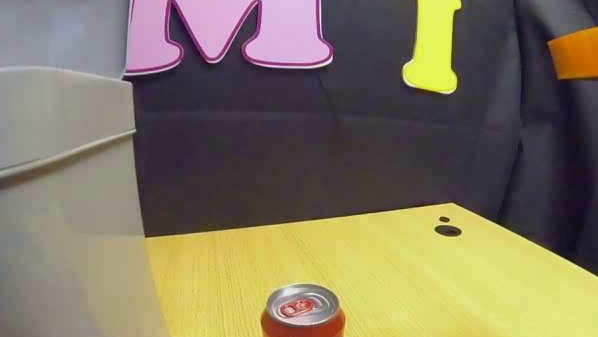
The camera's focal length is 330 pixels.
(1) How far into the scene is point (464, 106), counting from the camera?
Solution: About 0.668 meters.
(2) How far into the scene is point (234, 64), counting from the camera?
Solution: About 0.485 meters.
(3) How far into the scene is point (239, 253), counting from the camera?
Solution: About 0.507 meters.
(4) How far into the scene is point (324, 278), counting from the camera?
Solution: About 0.437 meters.
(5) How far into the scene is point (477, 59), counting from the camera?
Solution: About 0.640 meters.
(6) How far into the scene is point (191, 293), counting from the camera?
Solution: About 0.393 meters.
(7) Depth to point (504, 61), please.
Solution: About 0.670 meters.
